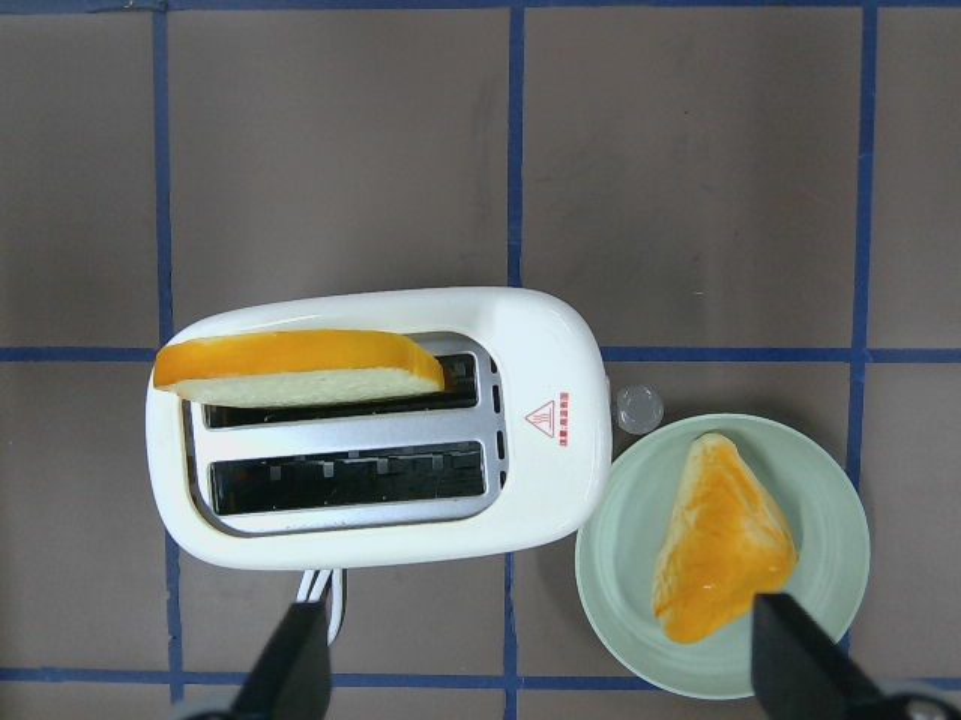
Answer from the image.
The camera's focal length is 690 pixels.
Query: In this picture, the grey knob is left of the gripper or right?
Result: right
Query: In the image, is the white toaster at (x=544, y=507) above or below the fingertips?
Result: above
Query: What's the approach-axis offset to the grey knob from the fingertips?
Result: 0.182 meters
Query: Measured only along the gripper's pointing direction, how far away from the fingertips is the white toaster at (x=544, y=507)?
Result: 0.165 meters
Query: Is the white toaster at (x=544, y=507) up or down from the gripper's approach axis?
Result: down
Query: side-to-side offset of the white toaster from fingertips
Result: right 0.016 meters
